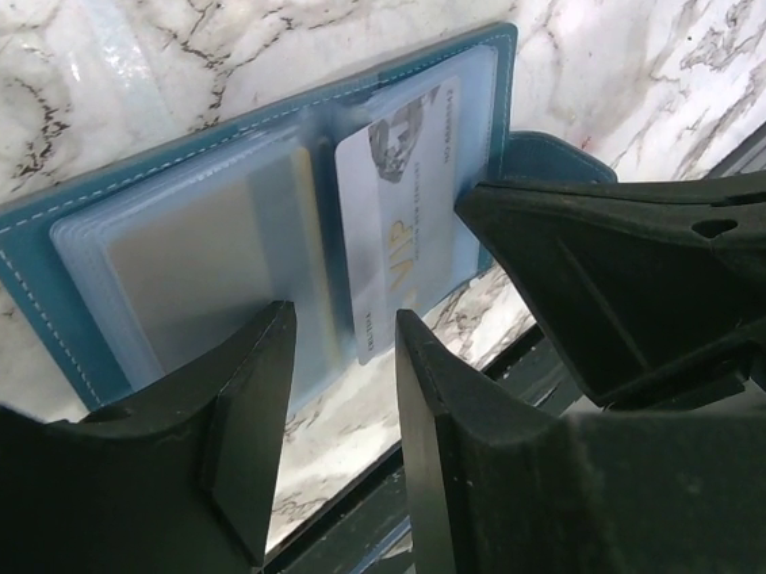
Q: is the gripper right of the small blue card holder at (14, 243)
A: yes
